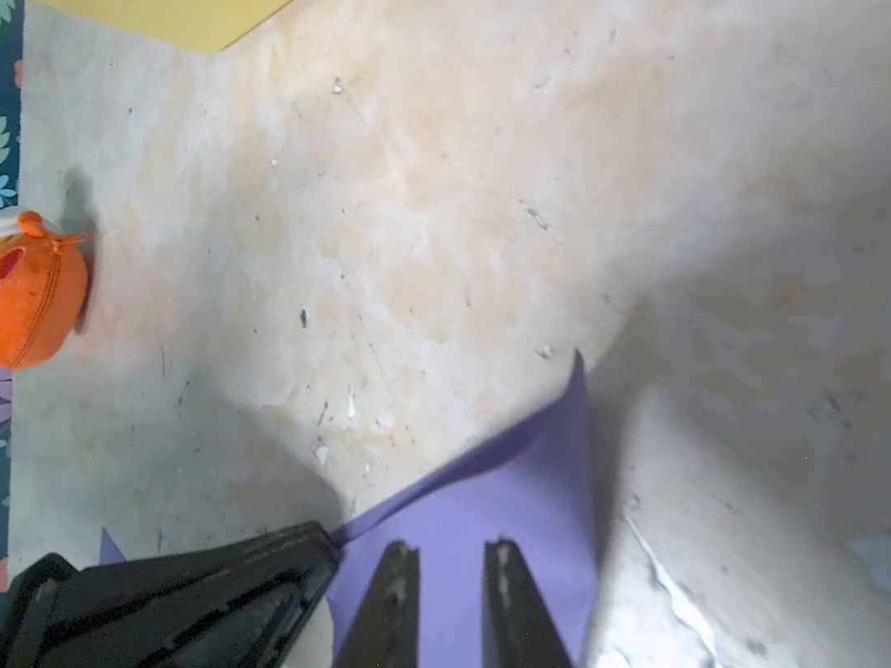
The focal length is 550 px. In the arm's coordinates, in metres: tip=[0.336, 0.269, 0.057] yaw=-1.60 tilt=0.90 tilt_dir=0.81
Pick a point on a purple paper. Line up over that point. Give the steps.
Purple paper: pixel (515, 492)
Where the gripper would land: (574, 503)
Offset right in the picture ≈ -0.017 m
Offset up in the picture ≈ -0.001 m
Picture right, in the arm's axes = (cos(yaw), sin(yaw)) = (cos(-1.60), sin(-1.60)) = (-0.029, -1.000)
Picture up, in the arm's axes = (-sin(yaw), cos(yaw)) = (1.000, -0.029)
Move = offset right * picture right + offset up * picture up = -0.017 * (-0.029, -1.000) + (-0.001) * (1.000, -0.029) = (-0.001, 0.017) m
Target = tip + move = (0.336, 0.269) + (-0.001, 0.017) = (0.335, 0.286) m
Distance to move = sqrt((-0.001)^2 + 0.017^2) = 0.017 m
Already lined up (within 0.02 m)? 0.017 < 0.02, so yes
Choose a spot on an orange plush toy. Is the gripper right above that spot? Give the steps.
Orange plush toy: pixel (8, 278)
Where the gripper would land: (574, 503)
Offset right in the picture ≈ -0.358 m
Offset up in the picture ≈ 0.057 m
Picture right, in the arm's axes = (cos(yaw), sin(yaw)) = (cos(-1.60), sin(-1.60)) = (-0.029, -1.000)
Picture up, in the arm's axes = (-sin(yaw), cos(yaw)) = (1.000, -0.029)
Move = offset right * picture right + offset up * picture up = -0.358 * (-0.029, -1.000) + 0.057 * (1.000, -0.029) = (0.067, 0.356) m
Target = tip + move = (0.336, 0.269) + (0.067, 0.356) = (0.403, 0.625) m
Distance to move = sqrt(0.067^2 + 0.356^2) = 0.362 m
Lined up (within 0.02 m)? 0.362 >= 0.02, so no
